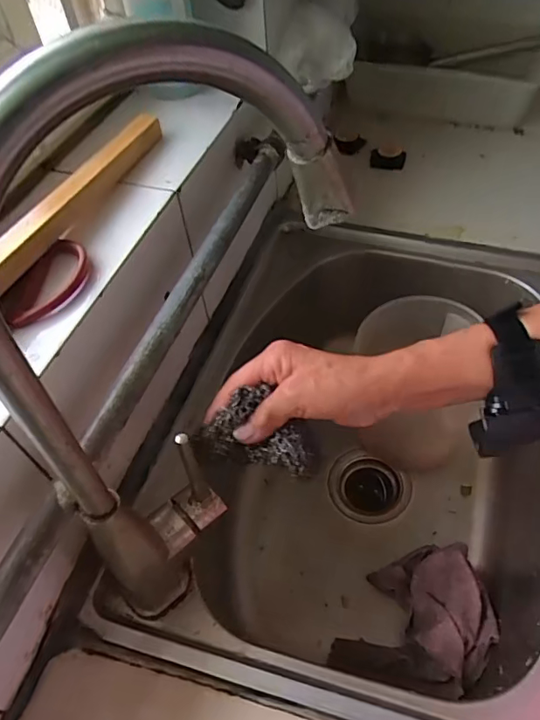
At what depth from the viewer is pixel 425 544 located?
595mm

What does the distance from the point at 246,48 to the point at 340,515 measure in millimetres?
552

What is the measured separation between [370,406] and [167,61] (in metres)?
0.247

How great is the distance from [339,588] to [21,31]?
65.3cm

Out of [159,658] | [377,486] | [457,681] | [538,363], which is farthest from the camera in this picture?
[377,486]

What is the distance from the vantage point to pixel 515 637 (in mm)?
439

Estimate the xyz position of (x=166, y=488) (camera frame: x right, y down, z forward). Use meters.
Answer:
(-0.097, 0.128, 0.485)

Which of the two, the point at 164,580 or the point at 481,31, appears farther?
the point at 481,31

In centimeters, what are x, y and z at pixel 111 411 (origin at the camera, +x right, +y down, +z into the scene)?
(-10.4, 3.8, 34.7)

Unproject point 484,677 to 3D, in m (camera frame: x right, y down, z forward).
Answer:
(0.216, 0.322, 0.464)

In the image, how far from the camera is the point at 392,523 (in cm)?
62.4

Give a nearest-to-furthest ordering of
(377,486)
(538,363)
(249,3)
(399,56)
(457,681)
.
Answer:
1. (538,363)
2. (457,681)
3. (249,3)
4. (377,486)
5. (399,56)

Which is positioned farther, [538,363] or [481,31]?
[481,31]

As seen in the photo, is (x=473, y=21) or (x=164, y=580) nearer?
(x=164, y=580)

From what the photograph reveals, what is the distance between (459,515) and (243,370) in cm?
39.8

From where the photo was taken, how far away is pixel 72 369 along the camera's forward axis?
528 millimetres

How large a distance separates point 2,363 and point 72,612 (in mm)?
277

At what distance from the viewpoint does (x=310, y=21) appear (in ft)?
1.964

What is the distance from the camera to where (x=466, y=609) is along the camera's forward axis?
0.480 m

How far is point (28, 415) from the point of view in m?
0.234

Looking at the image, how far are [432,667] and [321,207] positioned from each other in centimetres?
46.8

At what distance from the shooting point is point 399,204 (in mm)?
817

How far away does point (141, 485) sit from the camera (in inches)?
18.73
